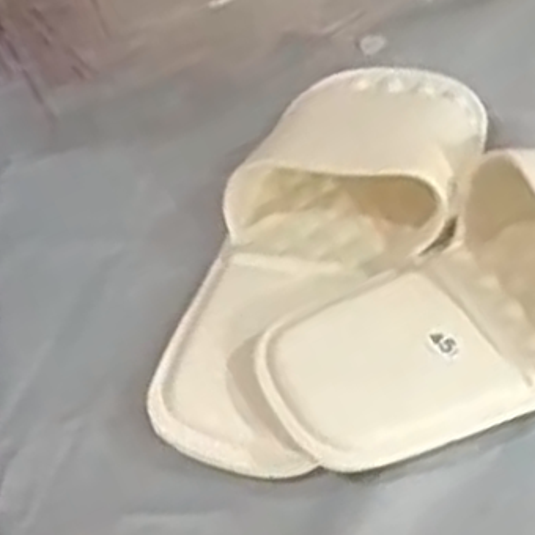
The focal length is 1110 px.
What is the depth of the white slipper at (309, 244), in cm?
48.0
